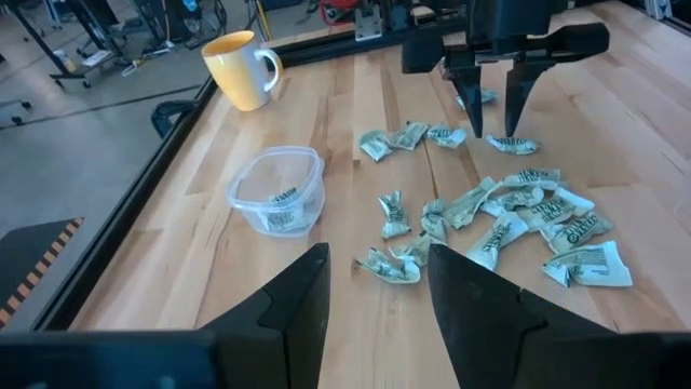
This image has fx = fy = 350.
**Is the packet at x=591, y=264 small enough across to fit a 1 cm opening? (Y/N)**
N

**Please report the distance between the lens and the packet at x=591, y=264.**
25.4 cm

